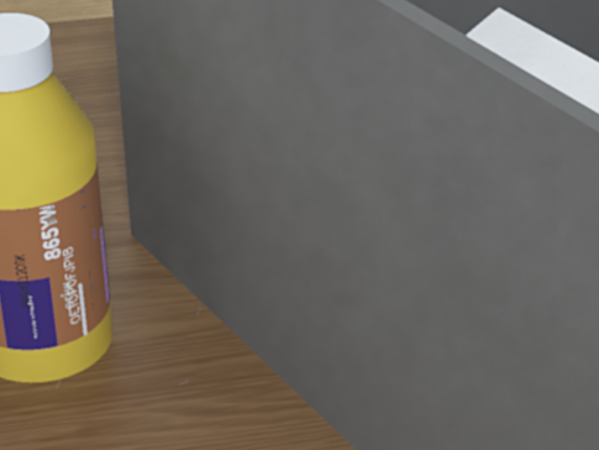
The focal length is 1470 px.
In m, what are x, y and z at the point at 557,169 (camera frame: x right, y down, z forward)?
(0.063, -0.014, 0.361)

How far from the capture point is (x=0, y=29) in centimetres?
48.2

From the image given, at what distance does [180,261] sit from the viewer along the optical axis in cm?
57.2

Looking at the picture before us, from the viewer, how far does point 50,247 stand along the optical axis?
499mm

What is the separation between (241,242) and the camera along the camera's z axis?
522 millimetres

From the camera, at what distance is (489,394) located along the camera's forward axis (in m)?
0.420

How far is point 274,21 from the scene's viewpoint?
45.1 centimetres

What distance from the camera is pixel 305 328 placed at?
50.2 centimetres

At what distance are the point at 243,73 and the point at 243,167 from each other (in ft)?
0.122

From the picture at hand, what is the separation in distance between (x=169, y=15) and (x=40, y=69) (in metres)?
0.056

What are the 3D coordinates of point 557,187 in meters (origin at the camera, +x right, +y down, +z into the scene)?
(0.064, -0.009, 0.363)

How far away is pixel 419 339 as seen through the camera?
442mm

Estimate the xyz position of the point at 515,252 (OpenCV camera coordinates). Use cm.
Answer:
(5.7, 0.7, 38.7)

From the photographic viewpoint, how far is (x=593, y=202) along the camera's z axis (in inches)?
13.93

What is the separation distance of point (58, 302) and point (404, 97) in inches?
6.59
